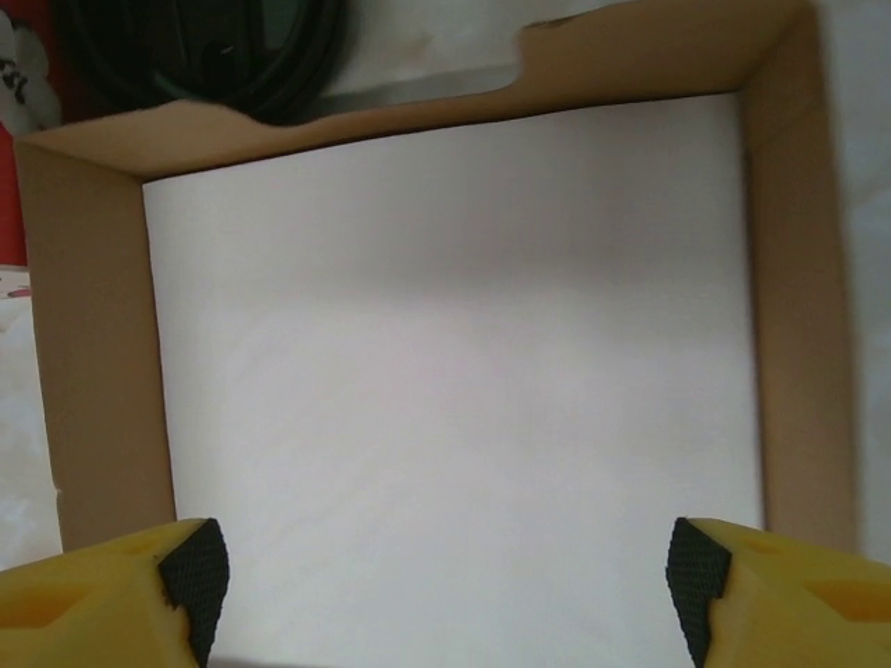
[request] How far should the end effector advance along its axis to be level with the round black lid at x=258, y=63?
[reply] Close to 5.3 inches.
[request] Give the horizontal offset in the image from the fingertips to the round black lid.
[reply] 2.5 inches left, approximately.
